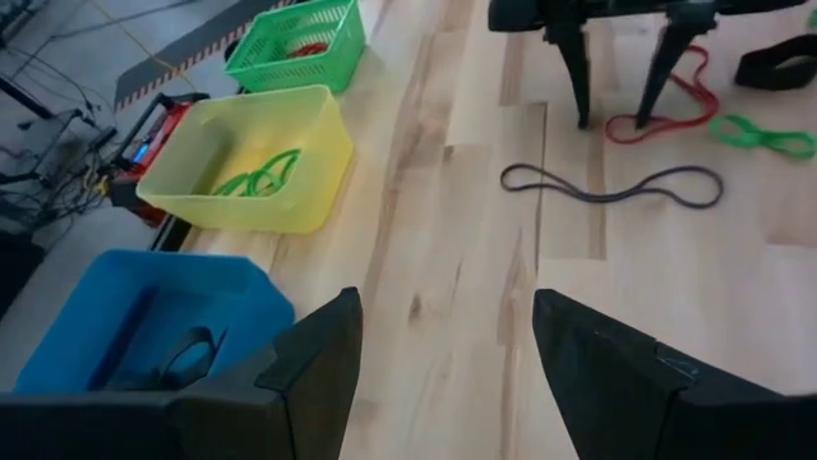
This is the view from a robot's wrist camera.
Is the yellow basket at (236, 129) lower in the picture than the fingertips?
No.
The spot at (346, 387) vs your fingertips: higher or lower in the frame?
The spot at (346, 387) is lower in the frame.
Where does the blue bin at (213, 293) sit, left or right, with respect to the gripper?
For the blue bin at (213, 293), it's left.
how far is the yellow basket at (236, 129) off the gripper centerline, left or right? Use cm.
Maybe 20.7 cm to the left.
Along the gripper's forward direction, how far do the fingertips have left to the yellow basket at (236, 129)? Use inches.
14.7 in.
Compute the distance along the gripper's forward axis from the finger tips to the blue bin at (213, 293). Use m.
Around 0.233 m to go.
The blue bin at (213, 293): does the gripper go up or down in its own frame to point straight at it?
Shift down.
